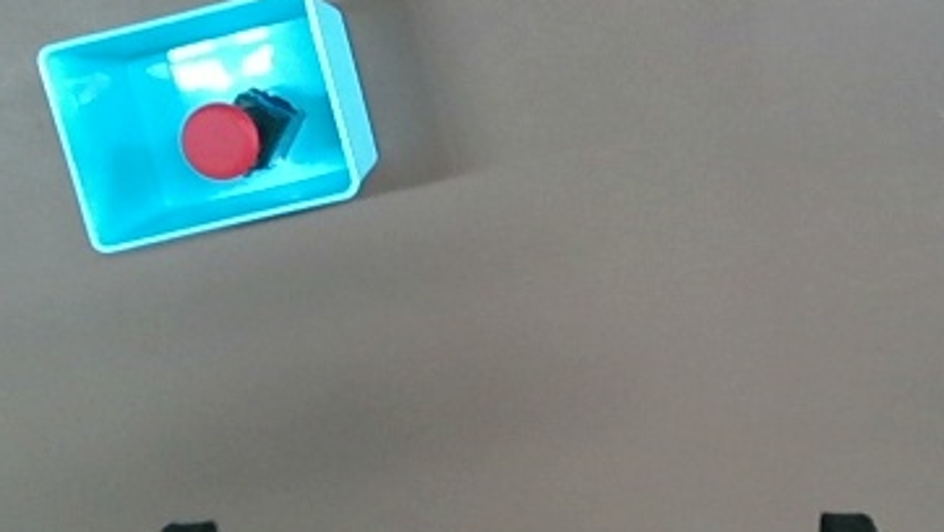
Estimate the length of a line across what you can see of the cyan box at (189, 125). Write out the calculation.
True span ≈ 15.2 cm
Edges: (66, 156), (362, 82)
Span in the image = √((362 − 66)² + (156 − 82)²) = 305 px
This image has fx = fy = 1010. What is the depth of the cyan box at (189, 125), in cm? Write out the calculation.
Depth = focal length × true span / span in the image = 1010 × 15.2 / 305 = 50.3 cm
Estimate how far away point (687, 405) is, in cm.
58.0
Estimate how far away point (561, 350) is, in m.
0.58
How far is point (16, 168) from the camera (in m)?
0.58
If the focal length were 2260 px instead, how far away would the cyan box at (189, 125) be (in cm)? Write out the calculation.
Depth = focal length × true span / span in the image = 2260 × 15.2 / 305 = 112.6 cm
